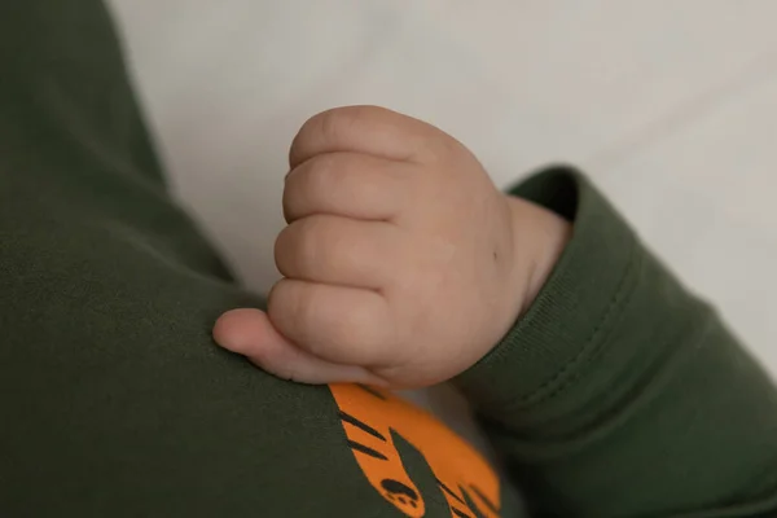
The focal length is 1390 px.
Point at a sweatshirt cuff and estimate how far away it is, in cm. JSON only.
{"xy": [560, 303], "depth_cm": 23.7}
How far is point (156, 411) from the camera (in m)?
0.189
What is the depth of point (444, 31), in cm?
30.4
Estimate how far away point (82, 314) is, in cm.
19.6
